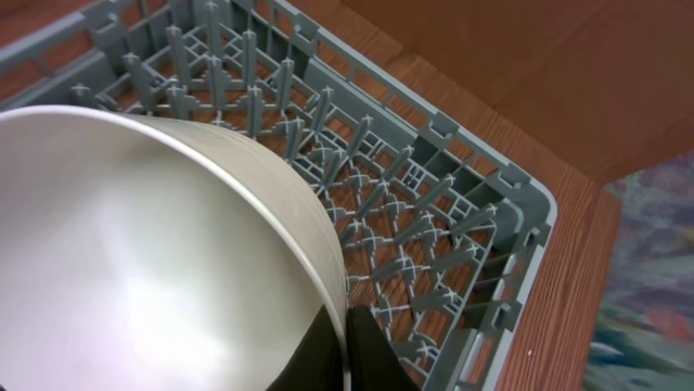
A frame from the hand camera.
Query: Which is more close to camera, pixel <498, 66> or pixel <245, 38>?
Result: pixel <245, 38>
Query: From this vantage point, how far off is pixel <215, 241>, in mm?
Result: 145
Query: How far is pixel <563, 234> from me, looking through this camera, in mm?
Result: 480
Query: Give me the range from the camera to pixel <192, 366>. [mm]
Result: 135
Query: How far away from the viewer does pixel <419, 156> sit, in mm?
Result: 433
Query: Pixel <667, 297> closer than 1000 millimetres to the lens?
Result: Yes
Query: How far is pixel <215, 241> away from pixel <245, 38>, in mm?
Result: 297
